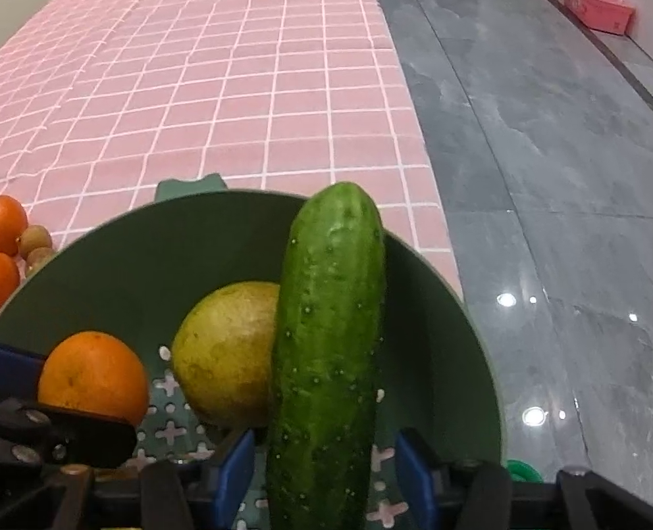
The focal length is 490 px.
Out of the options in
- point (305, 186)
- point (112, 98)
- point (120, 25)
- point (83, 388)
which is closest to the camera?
point (83, 388)

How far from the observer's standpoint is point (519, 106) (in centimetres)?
113.7

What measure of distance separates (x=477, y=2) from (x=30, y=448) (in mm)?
2003

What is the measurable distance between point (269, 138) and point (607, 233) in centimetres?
76.7

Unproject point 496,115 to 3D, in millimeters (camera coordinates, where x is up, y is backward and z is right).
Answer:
(371, -1109, 406)

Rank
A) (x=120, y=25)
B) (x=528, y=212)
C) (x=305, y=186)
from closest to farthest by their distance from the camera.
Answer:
(x=305, y=186) → (x=120, y=25) → (x=528, y=212)

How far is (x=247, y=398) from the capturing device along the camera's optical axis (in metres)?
0.178

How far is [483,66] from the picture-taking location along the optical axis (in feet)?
4.205

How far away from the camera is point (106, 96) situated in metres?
0.435

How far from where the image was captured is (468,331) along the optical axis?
0.515 feet

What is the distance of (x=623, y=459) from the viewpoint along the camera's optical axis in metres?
0.576

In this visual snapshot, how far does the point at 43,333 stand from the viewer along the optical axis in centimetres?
18.6

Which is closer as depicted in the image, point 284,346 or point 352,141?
point 284,346

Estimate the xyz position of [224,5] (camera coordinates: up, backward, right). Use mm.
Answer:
(347, -578, -133)

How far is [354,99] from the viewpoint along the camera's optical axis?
0.397 meters

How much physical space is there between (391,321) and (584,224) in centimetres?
83.4

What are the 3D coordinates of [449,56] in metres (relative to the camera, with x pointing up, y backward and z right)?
(0.615, -1.319, 0.353)

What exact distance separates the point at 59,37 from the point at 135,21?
135 mm

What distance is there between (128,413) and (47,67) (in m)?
0.561

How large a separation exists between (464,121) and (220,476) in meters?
1.123

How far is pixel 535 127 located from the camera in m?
1.075

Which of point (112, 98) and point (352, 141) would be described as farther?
point (112, 98)
